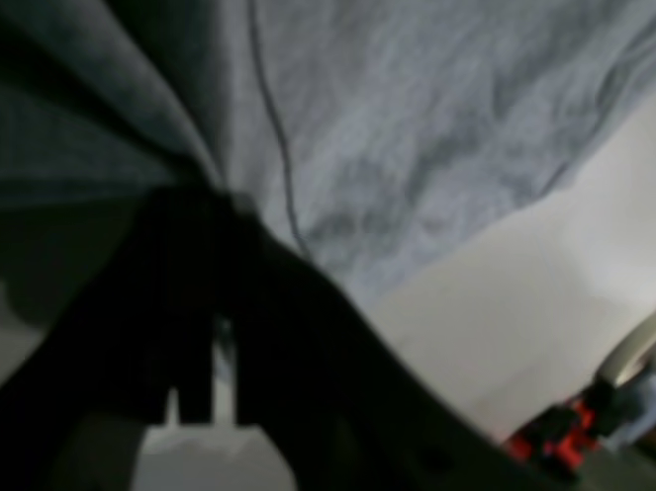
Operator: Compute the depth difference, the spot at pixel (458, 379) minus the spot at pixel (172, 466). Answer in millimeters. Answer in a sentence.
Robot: It's 198 mm deeper.
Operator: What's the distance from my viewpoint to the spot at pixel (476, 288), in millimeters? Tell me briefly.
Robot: Close to 323 mm.
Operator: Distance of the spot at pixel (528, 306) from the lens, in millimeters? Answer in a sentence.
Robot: That's 410 mm.
